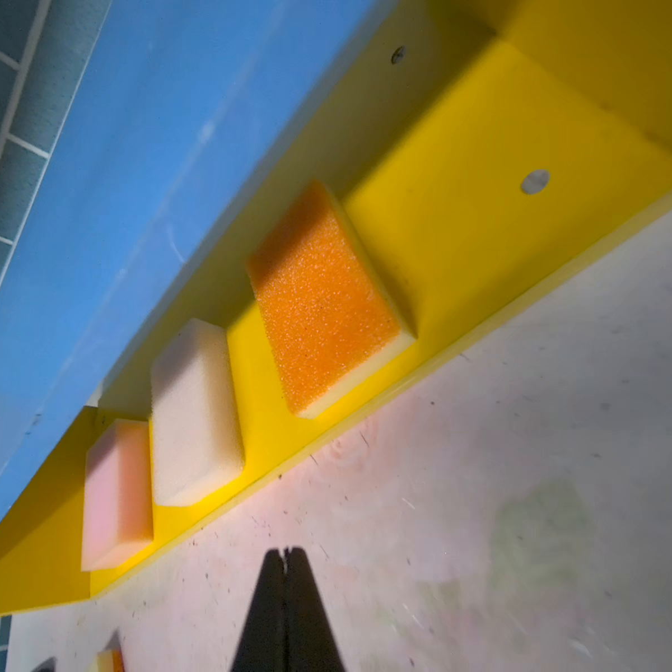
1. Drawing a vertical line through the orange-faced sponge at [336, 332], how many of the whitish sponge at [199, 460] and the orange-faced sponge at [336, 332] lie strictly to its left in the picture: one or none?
one
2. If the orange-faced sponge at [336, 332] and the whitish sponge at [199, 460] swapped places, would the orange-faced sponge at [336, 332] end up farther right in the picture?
no
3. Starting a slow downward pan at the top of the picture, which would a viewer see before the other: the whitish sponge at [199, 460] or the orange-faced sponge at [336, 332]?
the orange-faced sponge
